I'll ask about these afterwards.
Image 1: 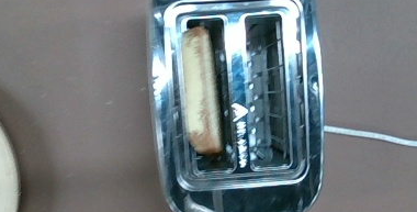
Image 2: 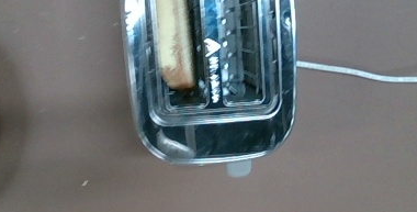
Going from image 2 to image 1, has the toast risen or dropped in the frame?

Dropped.

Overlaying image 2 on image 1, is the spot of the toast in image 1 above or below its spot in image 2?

Below.

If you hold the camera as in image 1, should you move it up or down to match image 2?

Down.

